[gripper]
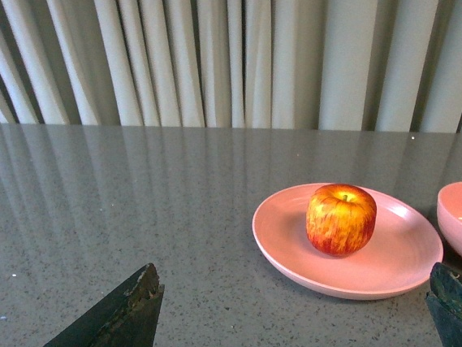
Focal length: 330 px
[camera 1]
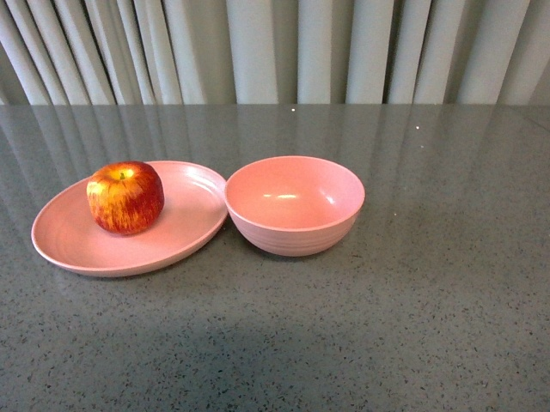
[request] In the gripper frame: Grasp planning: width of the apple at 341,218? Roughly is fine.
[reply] Approximately 65mm.
